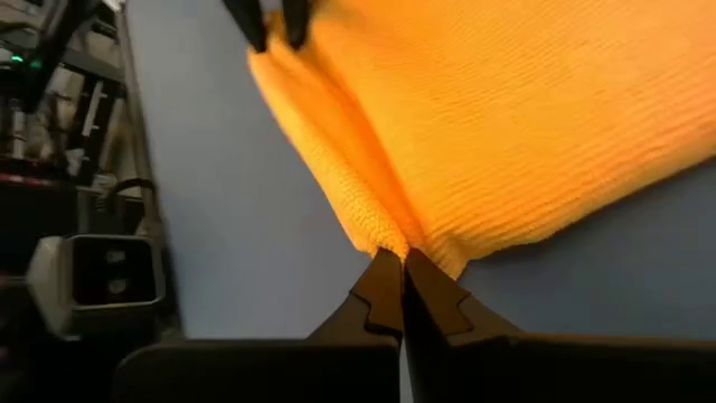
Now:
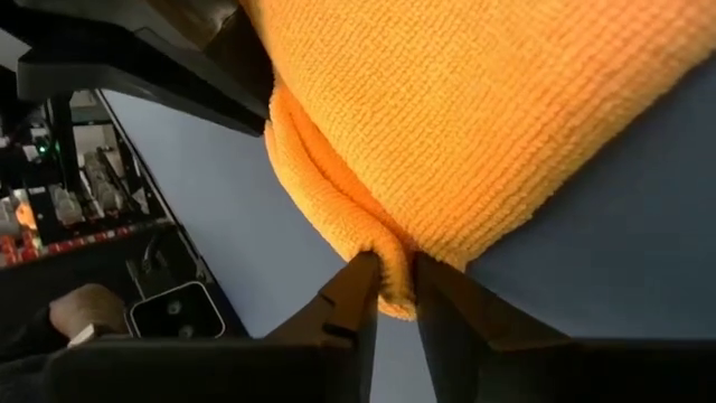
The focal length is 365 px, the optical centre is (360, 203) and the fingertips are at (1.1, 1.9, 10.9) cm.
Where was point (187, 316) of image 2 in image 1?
[124, 269]
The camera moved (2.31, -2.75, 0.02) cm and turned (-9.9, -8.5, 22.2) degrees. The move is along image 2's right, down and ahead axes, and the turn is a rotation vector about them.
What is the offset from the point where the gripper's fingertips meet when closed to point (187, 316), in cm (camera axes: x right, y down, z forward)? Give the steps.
In image 1: (124, 269)
Lens distortion: small
Corrected for the turn = (124, 269) rotated by (9.9, 8.5, -22.2) degrees = (225, 270)
Disparity in y = 270 - 316 = -46 px
Pixels from centre = 270 - 203 = 67 px
Depth = (focal length * move down - pixels from centre * move ahead) / disparity = (365 * (-2.75) - 67 * 0.02) / (-46) = (-1003.75 - 1.34) / (-46) = -1005.09 / (-46) = 21.8 cm
Right of the camera = (x - centre x) * depth / focal length = (187 - 360) * 21.8 / 365 = -10.3 cm
Down from the camera = (y - centre y) * depth / focal length = (316 - 203) * 21.8 / 365 = 6.7 cm
Offset = (right, down, depth) - fingertips = (-10.3, 6.7, 21.8) - (1.1, 1.9, 10.9) = (-11.4, 4.8, 10.9) cm
Would the fingertips close on that exact spot? no
